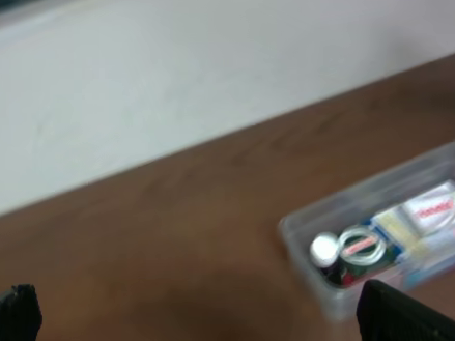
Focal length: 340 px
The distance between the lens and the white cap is 403 mm.
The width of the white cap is 33 mm.
